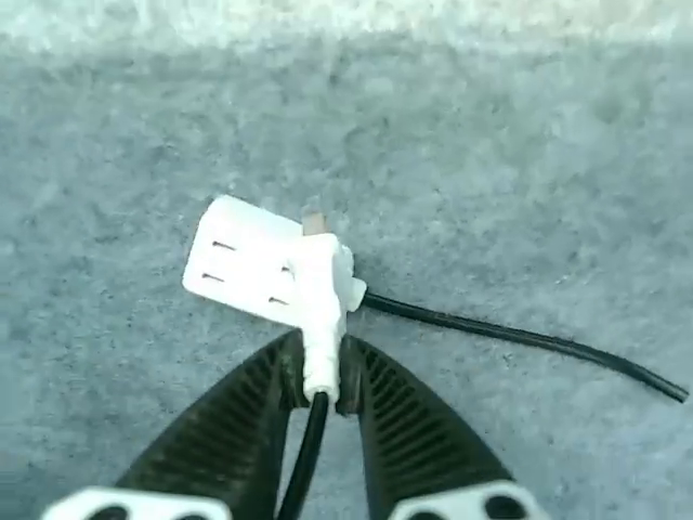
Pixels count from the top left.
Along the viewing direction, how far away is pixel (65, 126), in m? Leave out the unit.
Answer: 0.153
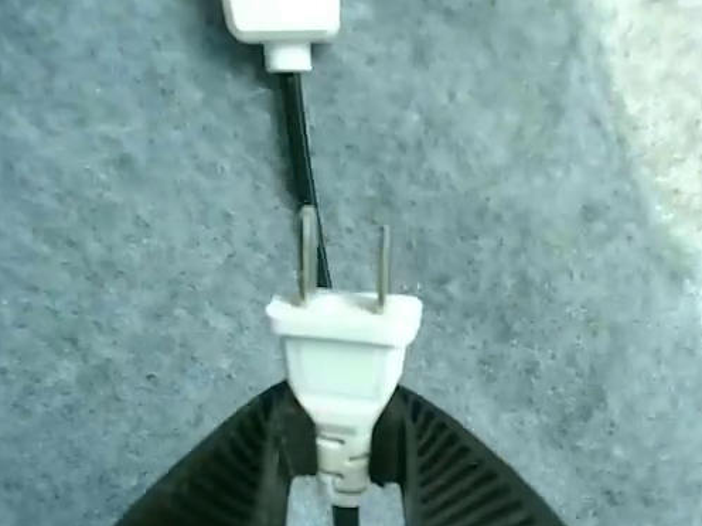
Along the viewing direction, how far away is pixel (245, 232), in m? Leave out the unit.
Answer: 0.191
